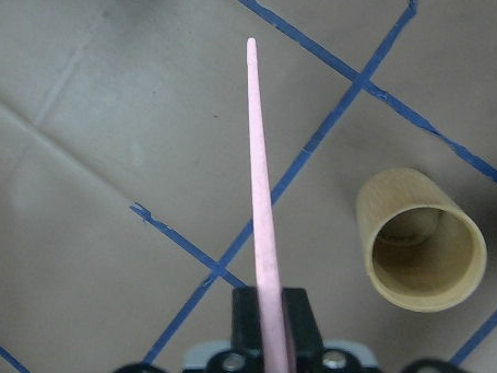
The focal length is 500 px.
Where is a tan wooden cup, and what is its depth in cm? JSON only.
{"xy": [424, 251], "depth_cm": 45.3}
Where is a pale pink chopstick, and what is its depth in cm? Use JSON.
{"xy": [257, 144], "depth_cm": 24.2}
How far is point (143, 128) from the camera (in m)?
0.519
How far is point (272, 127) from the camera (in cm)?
49.5
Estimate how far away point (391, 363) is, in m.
0.508
